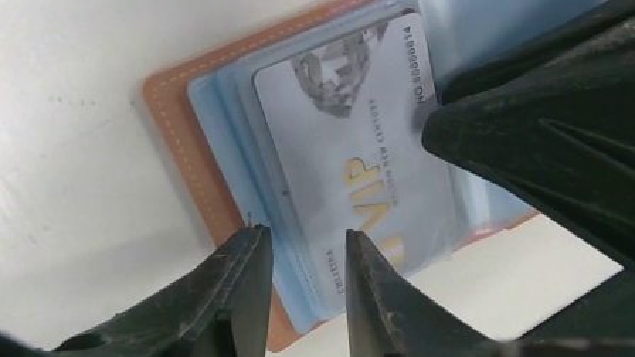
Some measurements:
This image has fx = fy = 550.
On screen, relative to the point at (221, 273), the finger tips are higher.
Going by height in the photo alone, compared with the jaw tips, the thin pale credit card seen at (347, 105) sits higher.
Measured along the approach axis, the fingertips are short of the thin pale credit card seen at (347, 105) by 3.6 centimeters.
